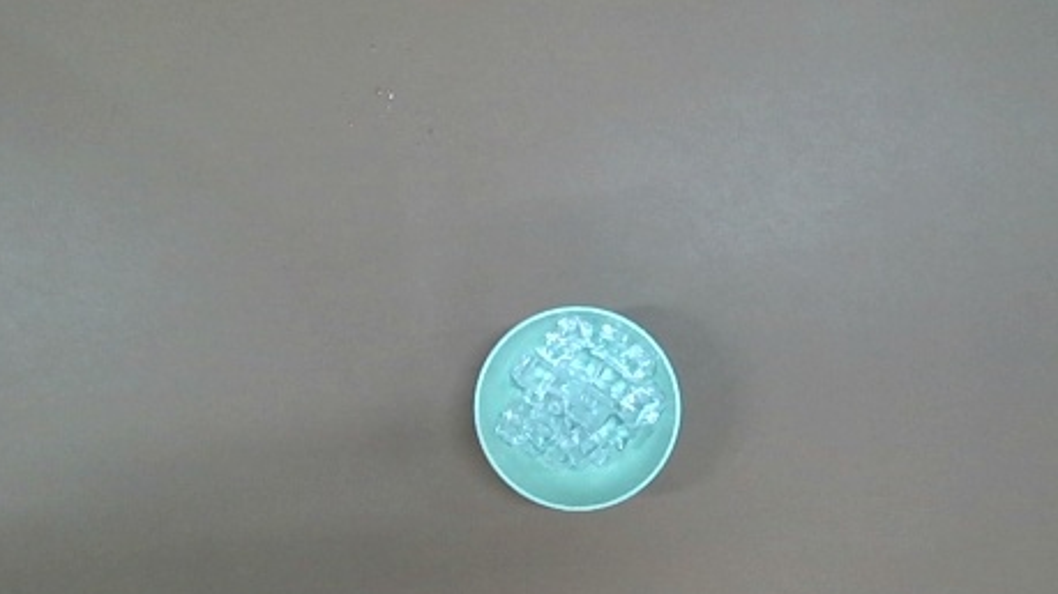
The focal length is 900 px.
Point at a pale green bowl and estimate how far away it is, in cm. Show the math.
Location: (568, 491)
Edge pixels: (475, 408), (681, 408)
Apparent size = 681 - 475 = 206 px
True size ≈ 13.4 cm
Depth = focal length · true size / apparent size = 900 · 13.4 / 206 = 58.5 cm
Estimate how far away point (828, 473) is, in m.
0.635
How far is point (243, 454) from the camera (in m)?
0.636
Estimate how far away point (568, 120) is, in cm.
61.3
